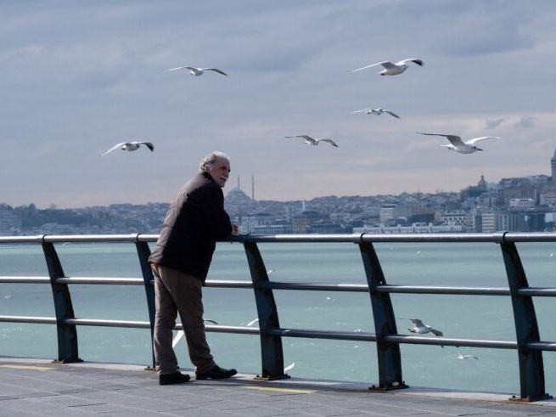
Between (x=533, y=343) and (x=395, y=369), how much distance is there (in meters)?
1.23

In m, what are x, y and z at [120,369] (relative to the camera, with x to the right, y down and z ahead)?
(-1.28, 1.32, 11.36)

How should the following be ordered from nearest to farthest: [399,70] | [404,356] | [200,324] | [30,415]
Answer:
[30,415], [200,324], [399,70], [404,356]

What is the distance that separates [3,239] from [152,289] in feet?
6.08

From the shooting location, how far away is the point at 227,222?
33.2ft

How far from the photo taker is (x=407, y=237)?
30.8 ft

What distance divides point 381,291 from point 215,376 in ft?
5.27

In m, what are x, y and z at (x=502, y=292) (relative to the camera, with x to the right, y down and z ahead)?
(1.46, 0.54, 9.03)

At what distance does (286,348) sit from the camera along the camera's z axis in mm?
49002

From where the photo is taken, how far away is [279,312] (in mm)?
70063

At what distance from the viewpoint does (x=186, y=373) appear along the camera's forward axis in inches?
432

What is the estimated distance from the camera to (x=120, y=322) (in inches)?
440

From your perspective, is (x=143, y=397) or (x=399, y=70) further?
(x=399, y=70)

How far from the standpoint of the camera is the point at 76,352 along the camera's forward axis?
12.1 m

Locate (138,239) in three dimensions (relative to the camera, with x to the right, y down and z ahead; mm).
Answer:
(-1106, 250, 11066)

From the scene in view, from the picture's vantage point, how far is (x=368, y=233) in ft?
32.3

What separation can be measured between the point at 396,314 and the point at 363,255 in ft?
183

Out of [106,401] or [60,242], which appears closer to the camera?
[106,401]

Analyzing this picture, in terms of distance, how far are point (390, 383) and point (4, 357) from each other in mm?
4606

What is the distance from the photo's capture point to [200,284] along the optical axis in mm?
10412

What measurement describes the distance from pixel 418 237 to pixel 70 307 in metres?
3.96

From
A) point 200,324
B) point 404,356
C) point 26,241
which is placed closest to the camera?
point 200,324

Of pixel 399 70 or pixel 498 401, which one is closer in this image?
pixel 498 401
